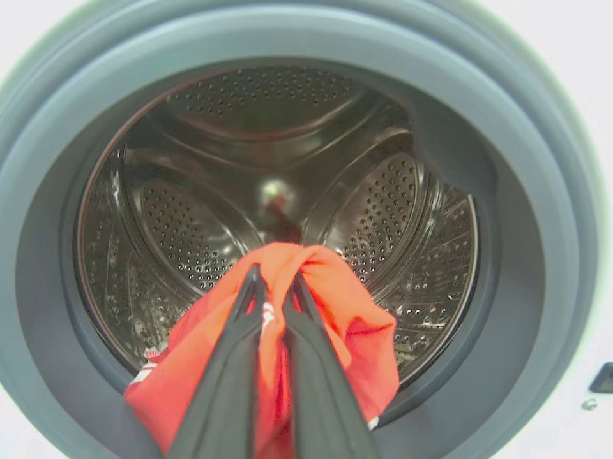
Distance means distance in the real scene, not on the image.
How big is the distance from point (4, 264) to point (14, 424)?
0.127m

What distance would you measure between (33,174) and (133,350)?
18.3cm

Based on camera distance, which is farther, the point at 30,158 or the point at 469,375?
the point at 469,375

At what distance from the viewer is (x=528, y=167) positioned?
0.141 metres

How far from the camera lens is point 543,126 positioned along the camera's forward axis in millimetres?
132

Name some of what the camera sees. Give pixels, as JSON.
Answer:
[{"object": "grey gasket", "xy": [522, 210]}, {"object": "drum", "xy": [272, 190]}]

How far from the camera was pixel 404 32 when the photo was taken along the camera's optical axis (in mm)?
117

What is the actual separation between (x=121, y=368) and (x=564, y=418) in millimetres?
323

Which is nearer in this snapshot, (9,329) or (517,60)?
(517,60)

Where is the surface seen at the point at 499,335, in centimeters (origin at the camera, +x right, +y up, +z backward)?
(11.5, -6.4, -19.3)

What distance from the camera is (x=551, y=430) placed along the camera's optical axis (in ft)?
0.689

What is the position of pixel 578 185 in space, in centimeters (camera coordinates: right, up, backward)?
(11.7, 1.9, -14.3)

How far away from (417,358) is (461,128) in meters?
0.178

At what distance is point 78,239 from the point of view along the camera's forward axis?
0.731 ft

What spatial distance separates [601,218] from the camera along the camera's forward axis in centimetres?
15.4

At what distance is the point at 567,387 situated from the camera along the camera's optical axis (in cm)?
19.4

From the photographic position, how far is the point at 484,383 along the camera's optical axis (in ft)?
0.646

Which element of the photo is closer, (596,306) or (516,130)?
(516,130)
